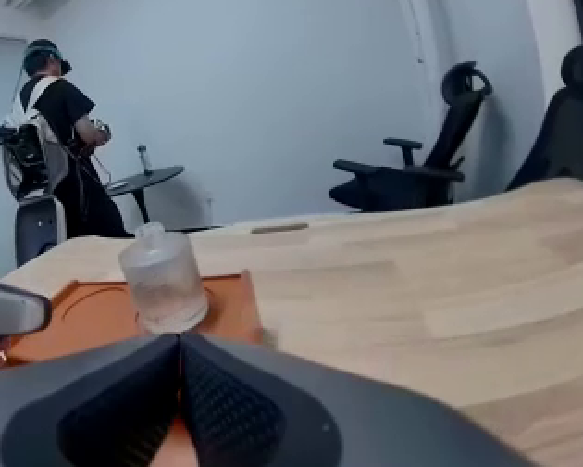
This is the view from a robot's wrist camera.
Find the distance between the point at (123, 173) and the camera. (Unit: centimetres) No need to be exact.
~216 centimetres.
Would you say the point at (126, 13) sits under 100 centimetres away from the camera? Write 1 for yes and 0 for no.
0
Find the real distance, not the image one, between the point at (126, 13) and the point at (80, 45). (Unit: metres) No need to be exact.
~0.57 metres.
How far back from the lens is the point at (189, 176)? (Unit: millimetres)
~2168 millimetres.
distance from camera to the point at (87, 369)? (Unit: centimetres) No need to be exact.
~7 centimetres.
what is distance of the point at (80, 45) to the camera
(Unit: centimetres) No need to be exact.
~164 centimetres.
